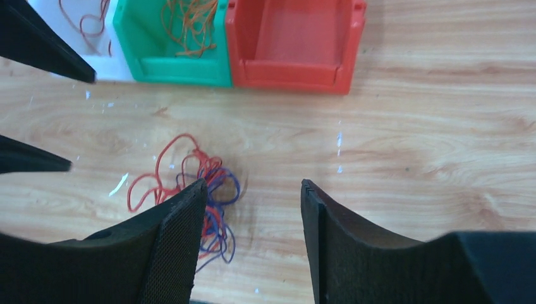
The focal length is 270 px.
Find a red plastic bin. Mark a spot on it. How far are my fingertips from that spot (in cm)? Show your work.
Where the fingertips would meet: at (254, 186), depth: about 14.9 cm
Red plastic bin: at (294, 37), depth: about 31.6 cm
Forward = object depth - fingertip depth = 31.6 - 14.9 = 16.7 cm
Right of the fingertips: about 4.0 cm
Down from the fingertips: about -15.1 cm
Total distance = sqrt(forward^2 + right^2 + down^2) = sqrt(16.7^2 + 4.0^2 + (-15.1)^2) = 22.9 cm
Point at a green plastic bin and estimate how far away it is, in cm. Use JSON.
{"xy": [150, 47], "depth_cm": 31.7}
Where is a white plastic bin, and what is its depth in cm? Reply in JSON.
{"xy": [110, 66], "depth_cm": 31.0}
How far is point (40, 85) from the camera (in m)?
0.379
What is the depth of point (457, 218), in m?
0.251
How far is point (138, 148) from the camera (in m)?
0.330
